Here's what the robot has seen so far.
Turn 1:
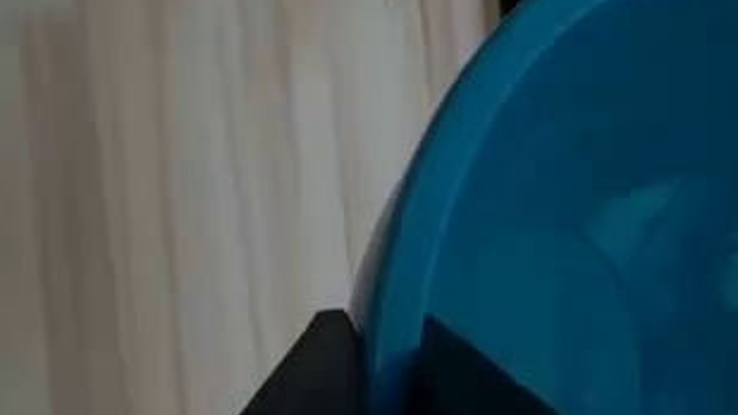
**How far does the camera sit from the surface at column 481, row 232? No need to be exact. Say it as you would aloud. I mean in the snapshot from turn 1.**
Five inches

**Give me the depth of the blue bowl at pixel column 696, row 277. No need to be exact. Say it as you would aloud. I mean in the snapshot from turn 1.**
Six inches

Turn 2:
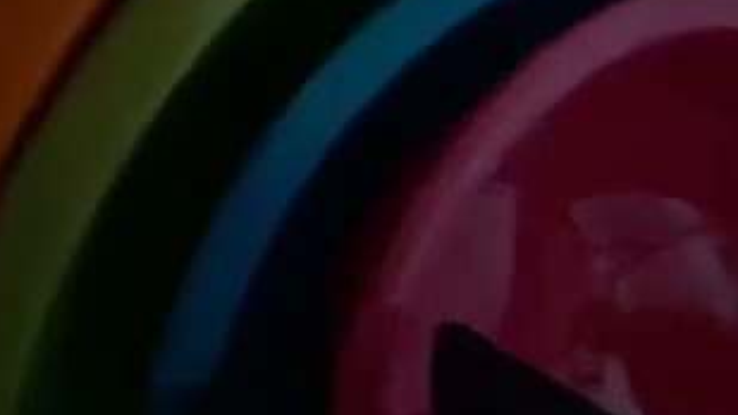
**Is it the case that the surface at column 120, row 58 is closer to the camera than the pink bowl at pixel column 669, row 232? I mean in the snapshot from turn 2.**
Yes

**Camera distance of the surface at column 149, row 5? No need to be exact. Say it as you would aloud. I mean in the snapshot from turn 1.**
Eleven inches

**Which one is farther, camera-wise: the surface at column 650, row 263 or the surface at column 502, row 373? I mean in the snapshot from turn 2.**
The surface at column 650, row 263

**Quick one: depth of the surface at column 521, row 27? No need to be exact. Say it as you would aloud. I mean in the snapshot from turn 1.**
Four inches

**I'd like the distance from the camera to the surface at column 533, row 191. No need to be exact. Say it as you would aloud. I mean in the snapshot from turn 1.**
Five inches

